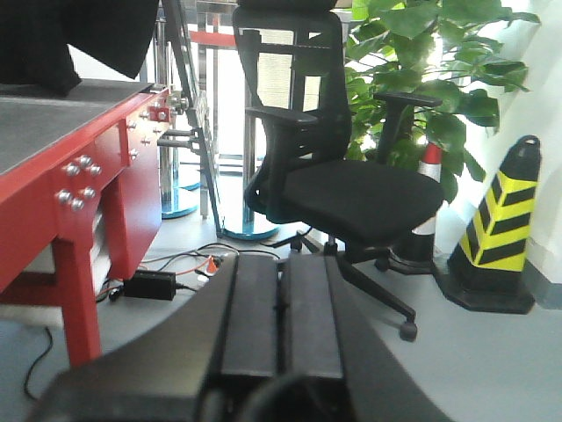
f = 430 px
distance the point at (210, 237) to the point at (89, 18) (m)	1.20
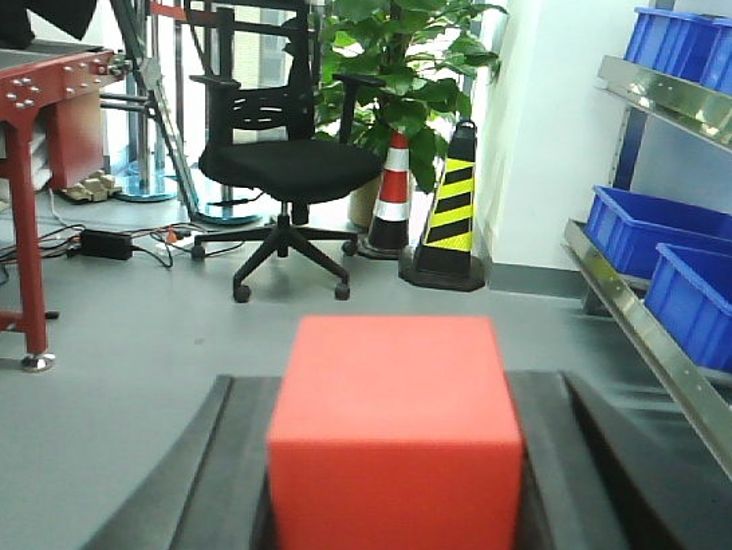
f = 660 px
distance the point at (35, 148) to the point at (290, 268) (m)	1.00
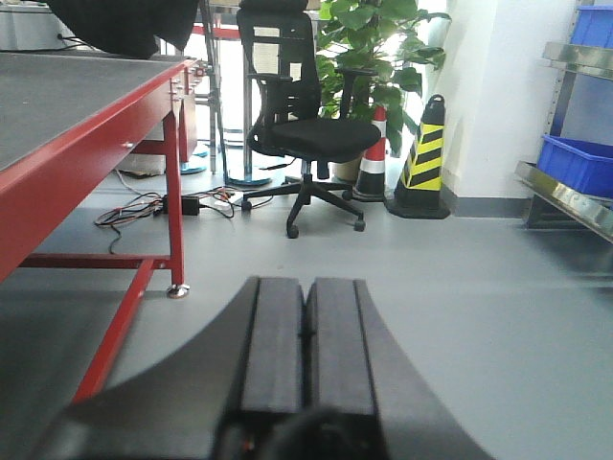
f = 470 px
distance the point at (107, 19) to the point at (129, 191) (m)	1.15
